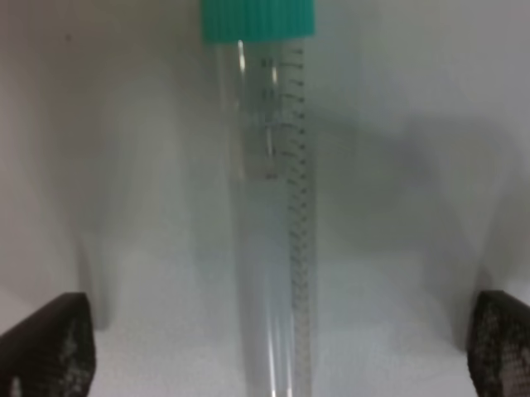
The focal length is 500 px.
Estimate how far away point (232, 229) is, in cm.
13.0
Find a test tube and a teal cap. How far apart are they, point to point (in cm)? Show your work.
Test tube: pixel (270, 208), depth ≈ 12.8 cm
Teal cap: pixel (257, 17), depth ≈ 10.6 cm
Offset across the image ≈ 4.0 cm
Depth offset = 12.8 − 10.6 = 2.2 cm
Distance = √(offset across the image² + depth offset²) = √(4.0² + 2.2²) = 4.6 cm
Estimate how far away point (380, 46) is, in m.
0.116
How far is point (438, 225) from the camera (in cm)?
12.7
